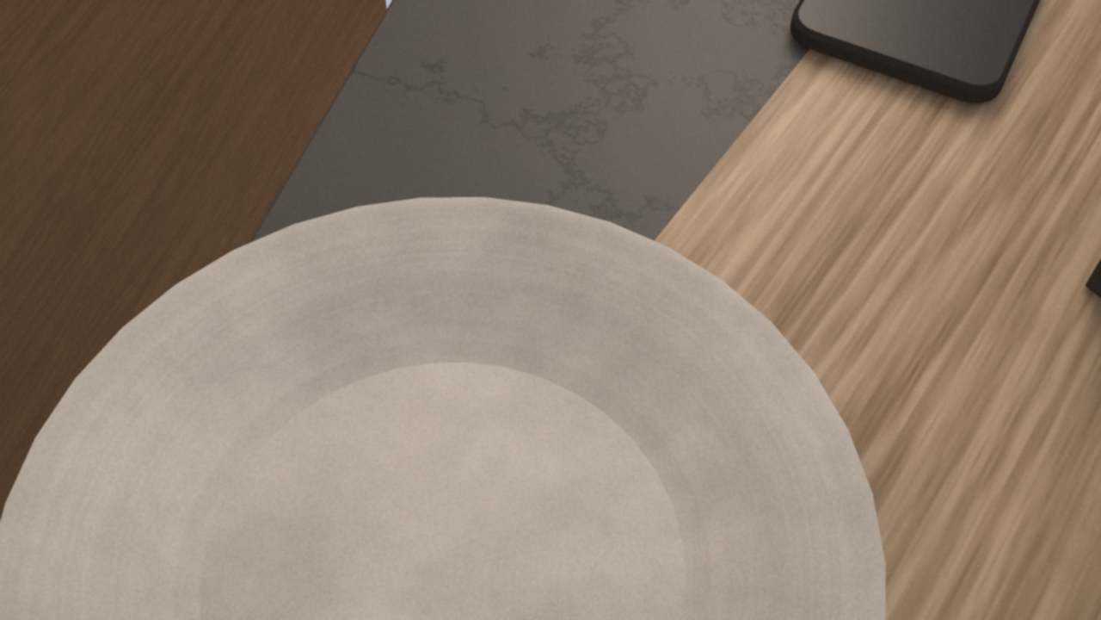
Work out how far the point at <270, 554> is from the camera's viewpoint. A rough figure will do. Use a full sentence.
Relative to the camera, the point at <270, 554> sits at a depth of 0.33 meters.

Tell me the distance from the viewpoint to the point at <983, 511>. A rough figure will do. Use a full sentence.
The point at <983, 511> sits 0.34 meters from the camera.

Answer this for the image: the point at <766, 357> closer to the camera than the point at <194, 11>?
Yes.

